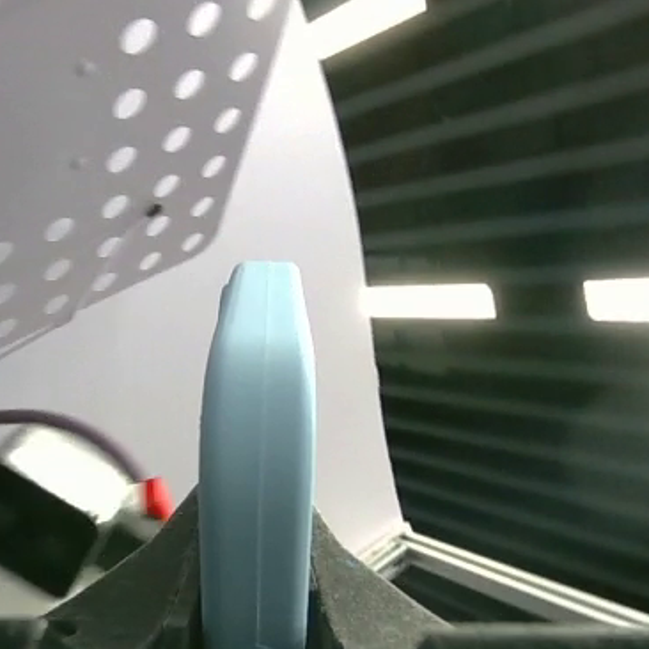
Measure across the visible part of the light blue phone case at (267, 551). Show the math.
Physical size: about 1.4 cm
Edges: (201, 551), (309, 551)
Size in the image = 309 - 201 = 108 px
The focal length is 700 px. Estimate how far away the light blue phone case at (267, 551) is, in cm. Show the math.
Distance = focal length * physical size / size in the image = 700 * 1.4 / 108 = 9.1 cm
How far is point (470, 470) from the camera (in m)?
3.036
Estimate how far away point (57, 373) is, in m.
0.684
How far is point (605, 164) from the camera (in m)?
2.303
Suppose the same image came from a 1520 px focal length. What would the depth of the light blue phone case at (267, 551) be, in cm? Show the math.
Distance = focal length * physical size / size in the image = 1520 * 1.4 / 108 = 19.7 cm
